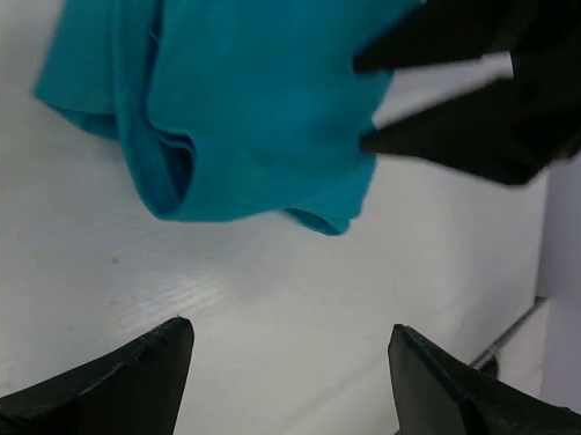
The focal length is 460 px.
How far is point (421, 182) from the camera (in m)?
0.41
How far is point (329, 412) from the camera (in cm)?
39.3
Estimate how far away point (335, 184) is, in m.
0.28
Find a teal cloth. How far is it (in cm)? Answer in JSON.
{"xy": [238, 109], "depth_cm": 22.1}
